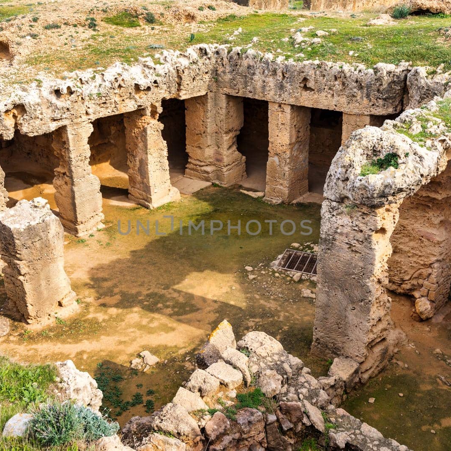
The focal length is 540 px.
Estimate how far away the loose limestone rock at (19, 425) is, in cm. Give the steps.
Edge pixels: (2, 436), (32, 414)
True size ≈ 34.4 cm
Size in the image = √((32 - 2)² + (436 - 414)²) = 37 px
Depth = focal length × true size / size in the image = 540 × 34.4 / 37 = 502.1 cm
